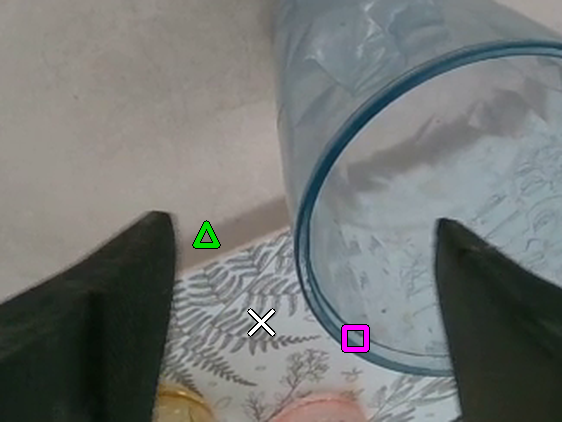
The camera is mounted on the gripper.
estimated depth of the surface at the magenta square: 15.8 centimeters
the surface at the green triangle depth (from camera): 30.3 centimeters
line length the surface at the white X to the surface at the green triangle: 6.2 centimeters
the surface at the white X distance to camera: 33.9 centimeters
